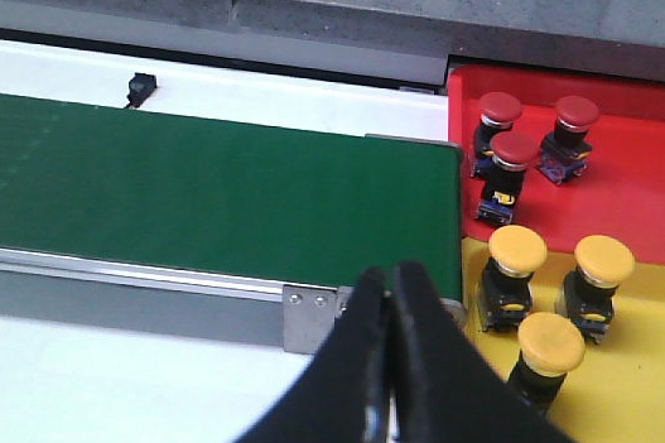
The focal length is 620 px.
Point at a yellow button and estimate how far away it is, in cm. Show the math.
Location: (550, 342)
Endpoints: (543, 312), (560, 374)
Span in pixels = √((560 - 543)² + (374 - 312)²) = 64 px
Actual span ≈ 3.5 cm
Depth = focal length × actual span / span in pixels = 620 × 3.5 / 64 = 33.9 cm
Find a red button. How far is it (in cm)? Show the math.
Location: (500, 107)
Endpoints: (480, 107), (521, 107)
Span in pixels = 521 - 480 = 41 px
Actual span ≈ 3.6 cm
Depth = focal length × actual span / span in pixels = 620 × 3.6 / 41 = 54.4 cm
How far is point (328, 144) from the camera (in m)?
0.483
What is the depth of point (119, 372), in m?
0.401
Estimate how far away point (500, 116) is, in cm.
52.1
